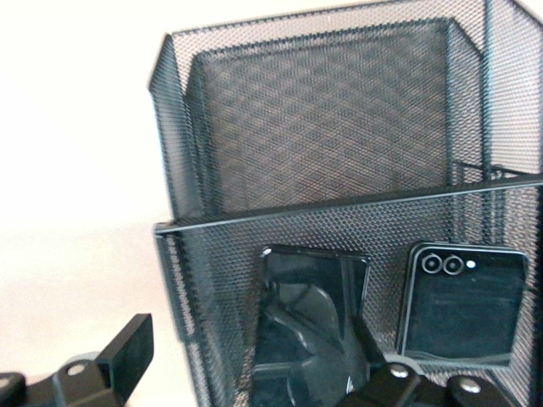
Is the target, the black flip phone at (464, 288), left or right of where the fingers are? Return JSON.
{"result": "right"}
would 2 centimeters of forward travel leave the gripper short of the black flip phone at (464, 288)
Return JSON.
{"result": true}
